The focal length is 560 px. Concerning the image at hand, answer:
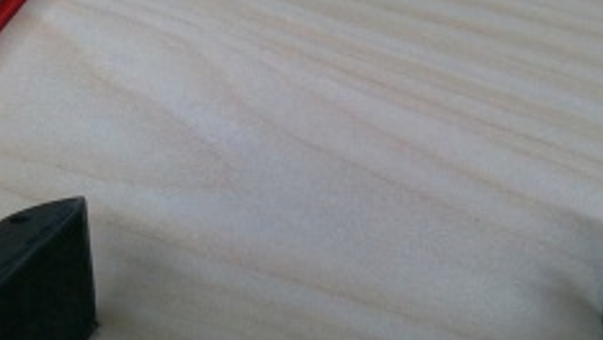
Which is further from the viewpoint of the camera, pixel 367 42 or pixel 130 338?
pixel 367 42

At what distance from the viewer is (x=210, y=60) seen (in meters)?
0.125

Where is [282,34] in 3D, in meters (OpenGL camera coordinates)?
(-0.005, 0.031, -0.129)

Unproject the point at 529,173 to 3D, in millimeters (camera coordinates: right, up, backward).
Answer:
(45, -1, -112)

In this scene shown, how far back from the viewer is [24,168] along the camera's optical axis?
0.364 feet

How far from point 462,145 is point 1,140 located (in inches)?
3.73

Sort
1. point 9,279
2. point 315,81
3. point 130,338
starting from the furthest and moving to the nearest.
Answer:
point 315,81
point 130,338
point 9,279

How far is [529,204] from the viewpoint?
0.109 meters

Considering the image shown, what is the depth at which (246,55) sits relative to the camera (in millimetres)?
126

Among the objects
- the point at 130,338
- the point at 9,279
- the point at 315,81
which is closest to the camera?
the point at 9,279

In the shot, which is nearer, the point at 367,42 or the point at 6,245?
the point at 6,245

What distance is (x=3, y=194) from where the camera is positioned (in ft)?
0.355

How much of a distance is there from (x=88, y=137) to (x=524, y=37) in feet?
0.324

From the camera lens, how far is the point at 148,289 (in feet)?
0.326

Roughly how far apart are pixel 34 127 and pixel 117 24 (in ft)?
0.103

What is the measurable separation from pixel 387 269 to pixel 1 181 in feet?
0.253

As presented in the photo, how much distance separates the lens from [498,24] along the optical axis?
0.430 feet

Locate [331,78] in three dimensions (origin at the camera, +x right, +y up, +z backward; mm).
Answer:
(6, 20, -123)

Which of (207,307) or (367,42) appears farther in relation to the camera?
(367,42)

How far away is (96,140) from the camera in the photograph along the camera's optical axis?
0.375 feet

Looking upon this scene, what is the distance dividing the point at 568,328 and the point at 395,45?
0.068 meters

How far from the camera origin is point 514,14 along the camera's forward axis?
0.435ft
